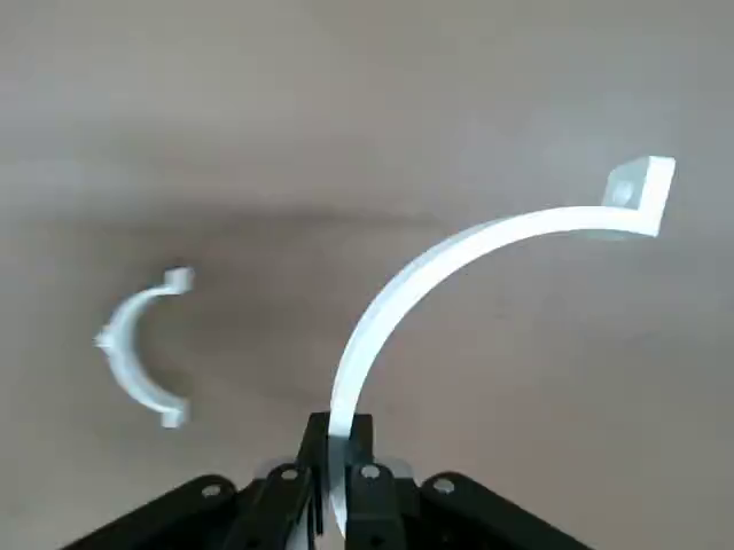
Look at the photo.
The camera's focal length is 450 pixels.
In the depth comparison of pixel x=137, y=422 and pixel x=685, y=308, the closer one is pixel x=685, y=308.
In this image, the depth of pixel x=632, y=196 is roughly 0.151 meters.
Pixel x=556, y=92 has a depth from the camera of 0.348 meters.
Given pixel x=397, y=363 and pixel x=533, y=221, the farther one from the lens is pixel x=397, y=363.
In camera coordinates, pixel x=528, y=230 has a depth of 0.140 meters.
The segment joining pixel x=137, y=422 and pixel x=632, y=196 has a length of 0.451 meters.
